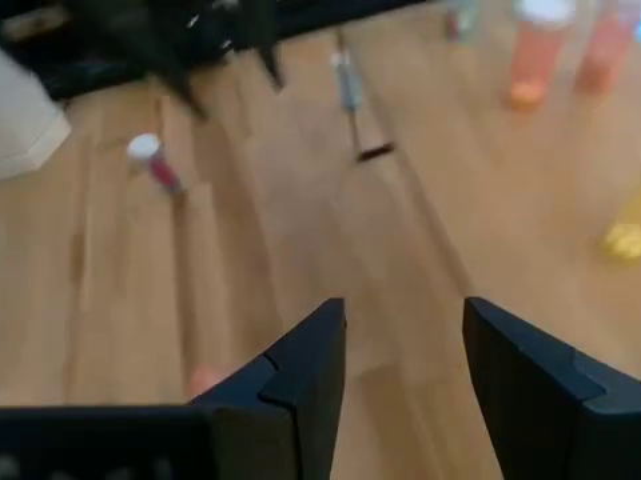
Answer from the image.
Which has the lower depth value, the spot at (434, 272) or the spot at (512, 410)? Answer: Looks like the spot at (512, 410).
How much distance separates the camera from the spot at (318, 367)? Answer in inches. Answer: Its depth is about 2.8 inches.
What depth would a depth sensor at the camera report for the spot at (139, 290)? Answer in inches. Answer: 16.6 inches or so.
What's the camera's distance to the spot at (604, 308)? Answer in inches. Answer: Somewhere near 7.4 inches.
Is the spot at (532, 432) further back in the scene than the spot at (542, 107)? (yes/no) Answer: No.
Measure the straight-line distance from the spot at (532, 432) to the spot at (542, 107). Answer in inches. Answer: About 9.8 inches, straight-line.
